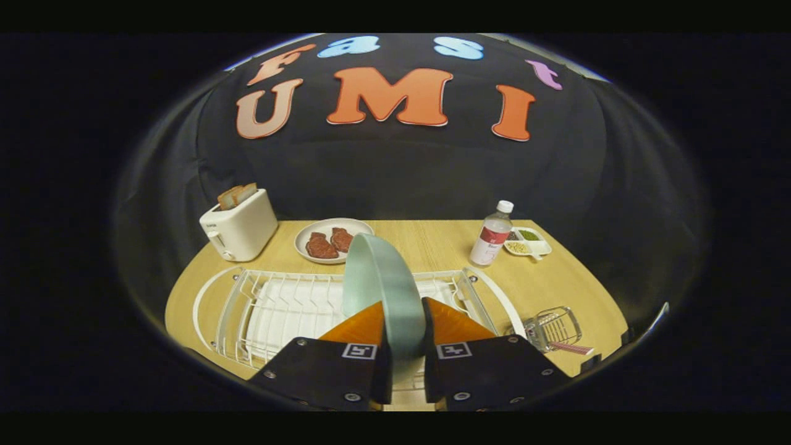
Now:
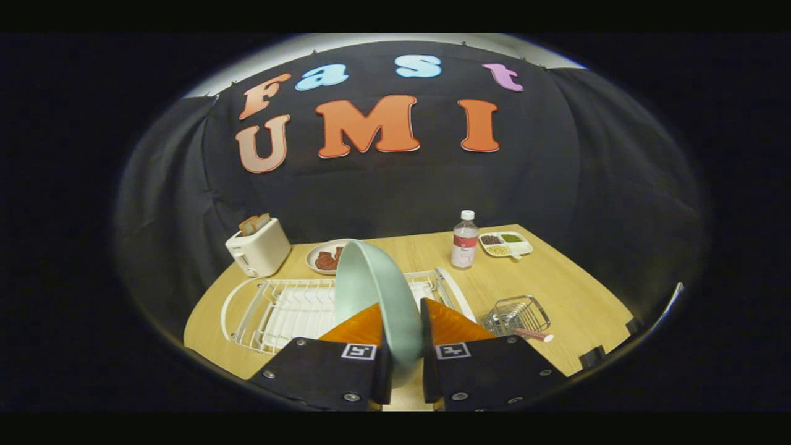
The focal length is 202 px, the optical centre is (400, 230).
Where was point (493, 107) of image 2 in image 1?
[531, 98]
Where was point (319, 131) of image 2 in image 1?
[333, 95]
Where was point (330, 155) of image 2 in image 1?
[341, 121]
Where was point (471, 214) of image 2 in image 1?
[509, 206]
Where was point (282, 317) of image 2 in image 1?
[266, 319]
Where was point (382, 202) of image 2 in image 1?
[392, 180]
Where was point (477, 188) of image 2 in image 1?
[499, 176]
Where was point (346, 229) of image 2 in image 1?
[346, 208]
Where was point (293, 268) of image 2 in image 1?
[278, 252]
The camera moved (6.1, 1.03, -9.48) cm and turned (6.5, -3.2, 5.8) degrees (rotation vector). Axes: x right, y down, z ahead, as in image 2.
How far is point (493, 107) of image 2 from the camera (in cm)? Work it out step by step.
In image 1: (531, 98)
Lens distortion: too large to triangulate
Estimated depth: about 54.6 cm
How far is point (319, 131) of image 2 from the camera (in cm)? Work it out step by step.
In image 1: (333, 95)
Lens distortion: too large to triangulate
Estimated depth: about 57.3 cm
